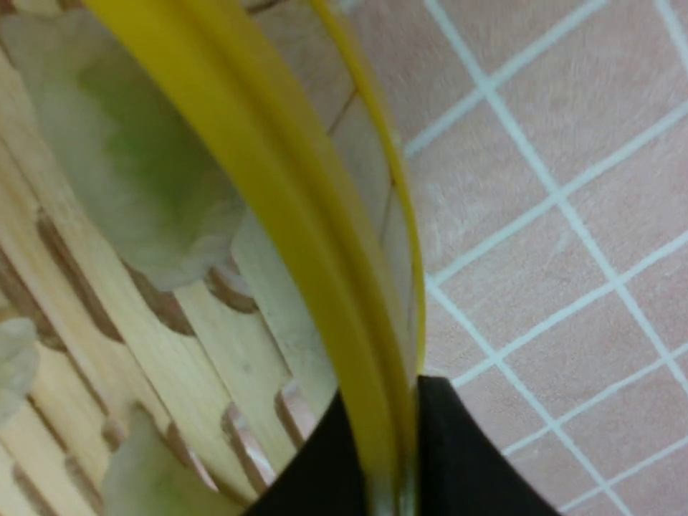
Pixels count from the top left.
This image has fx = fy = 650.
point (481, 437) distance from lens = 4 inches.
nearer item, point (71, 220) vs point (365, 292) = Point (365, 292).
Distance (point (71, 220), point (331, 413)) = 2 inches.
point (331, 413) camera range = 4 inches.
